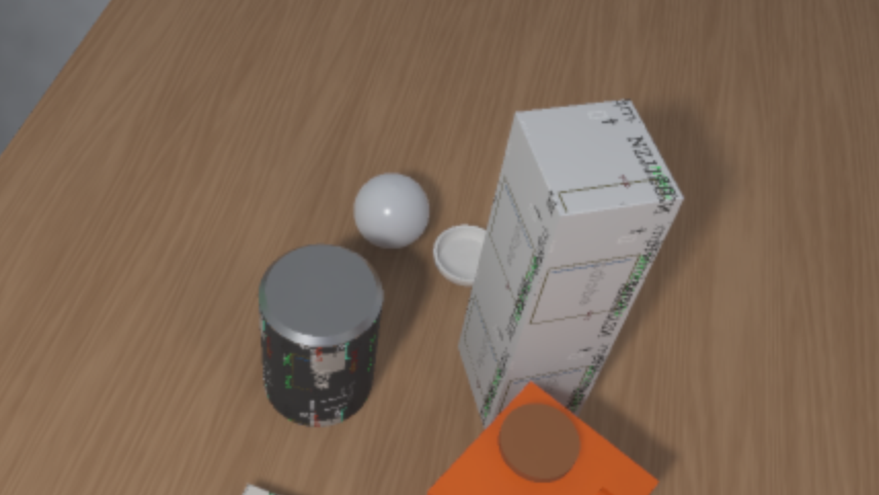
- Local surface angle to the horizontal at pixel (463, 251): 0°
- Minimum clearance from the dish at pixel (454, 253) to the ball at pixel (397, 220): 0.012 metres
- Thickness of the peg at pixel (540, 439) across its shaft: 0.047 metres
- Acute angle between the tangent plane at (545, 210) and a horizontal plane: 89°
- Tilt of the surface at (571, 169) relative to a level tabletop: 0°
